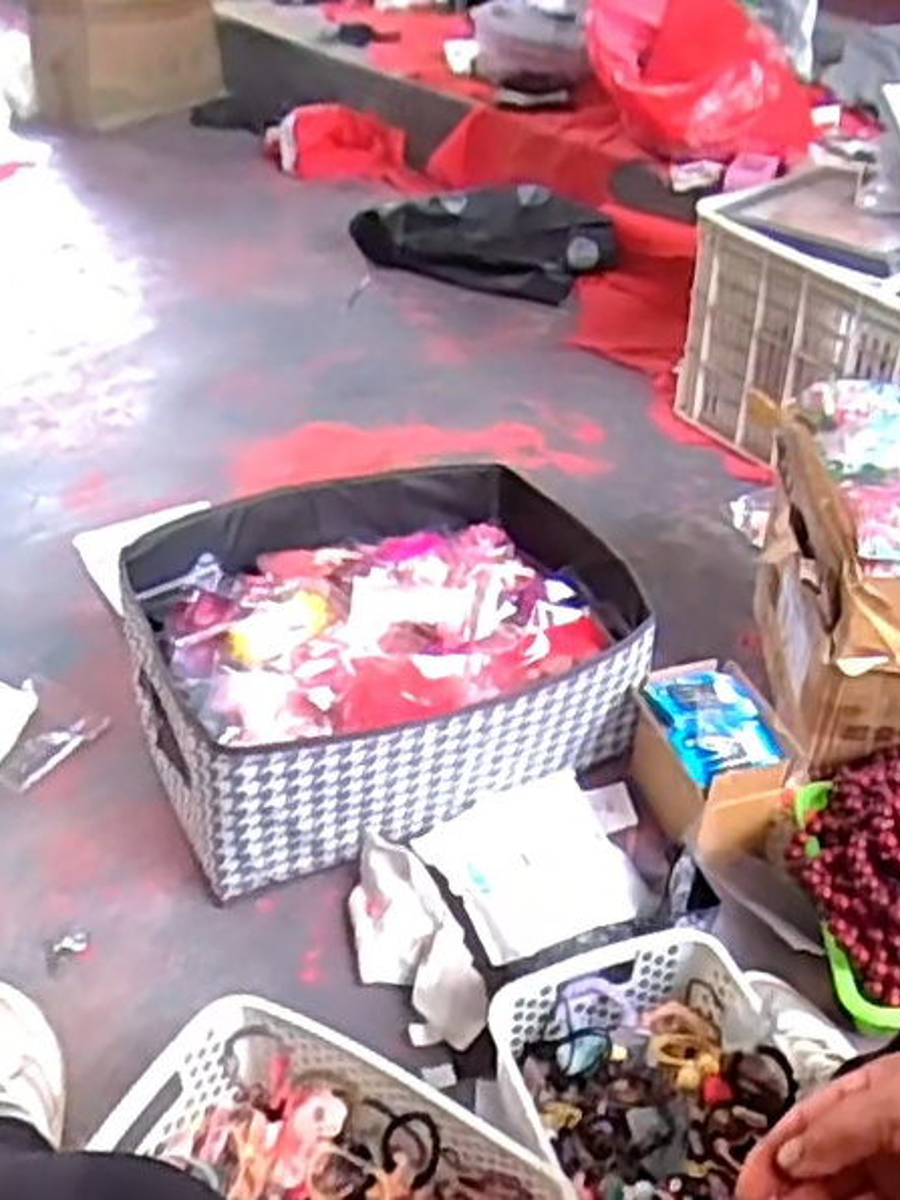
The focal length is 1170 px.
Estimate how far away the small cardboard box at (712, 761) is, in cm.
104.6
